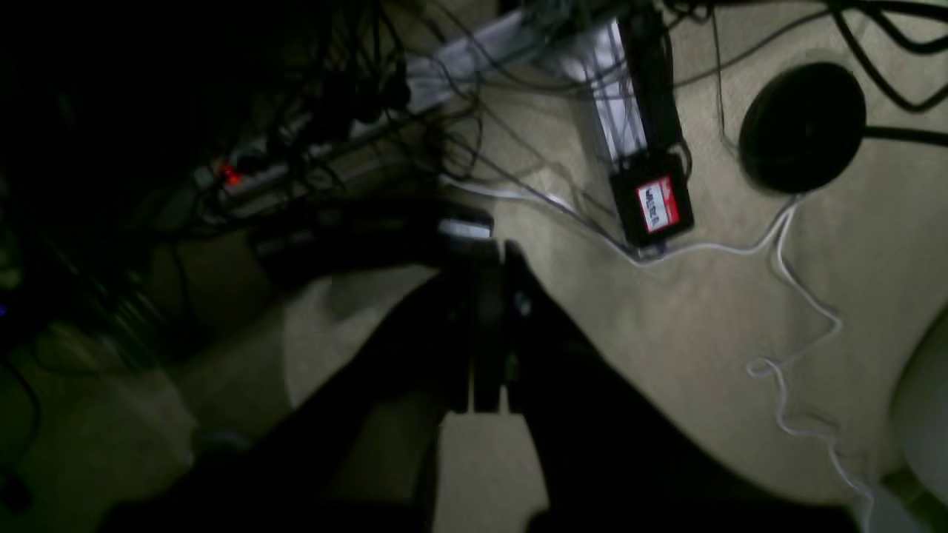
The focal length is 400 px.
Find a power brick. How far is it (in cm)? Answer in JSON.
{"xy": [652, 207], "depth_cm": 57.8}
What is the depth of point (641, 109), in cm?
54.3
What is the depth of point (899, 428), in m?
0.847
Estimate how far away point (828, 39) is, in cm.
58.5
